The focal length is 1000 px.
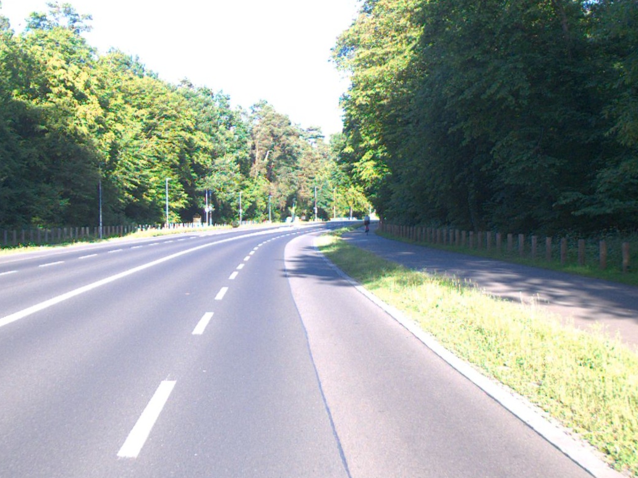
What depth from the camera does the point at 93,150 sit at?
228 feet

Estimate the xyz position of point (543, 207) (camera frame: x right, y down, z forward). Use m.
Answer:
(7.63, -1.03, 34.17)

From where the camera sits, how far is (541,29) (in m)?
35.9

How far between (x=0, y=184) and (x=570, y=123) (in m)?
33.7

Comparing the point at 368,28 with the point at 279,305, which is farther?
the point at 368,28

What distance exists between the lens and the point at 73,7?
254 feet

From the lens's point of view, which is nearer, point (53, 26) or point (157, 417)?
point (157, 417)

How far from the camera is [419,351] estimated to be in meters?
11.7

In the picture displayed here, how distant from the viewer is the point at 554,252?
3148 cm

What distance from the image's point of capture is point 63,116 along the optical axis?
2641 inches

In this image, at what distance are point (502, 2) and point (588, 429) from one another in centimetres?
2966

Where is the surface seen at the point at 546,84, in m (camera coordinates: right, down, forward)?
(8.72, -5.66, 38.49)

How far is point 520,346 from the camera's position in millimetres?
11405

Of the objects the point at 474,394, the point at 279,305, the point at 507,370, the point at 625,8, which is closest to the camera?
the point at 474,394

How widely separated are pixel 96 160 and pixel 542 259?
166 feet

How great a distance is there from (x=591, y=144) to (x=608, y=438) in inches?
1147

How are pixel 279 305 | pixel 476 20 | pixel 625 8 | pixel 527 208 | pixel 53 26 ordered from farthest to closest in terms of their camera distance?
pixel 53 26, pixel 527 208, pixel 476 20, pixel 625 8, pixel 279 305

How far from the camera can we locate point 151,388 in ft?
28.7

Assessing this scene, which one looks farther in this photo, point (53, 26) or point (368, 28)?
point (53, 26)

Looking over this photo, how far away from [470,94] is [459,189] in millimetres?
16066

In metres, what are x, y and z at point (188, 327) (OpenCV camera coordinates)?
(-1.80, 1.15, 13.71)

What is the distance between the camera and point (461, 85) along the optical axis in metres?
35.6

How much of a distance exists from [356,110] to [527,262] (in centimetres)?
2738
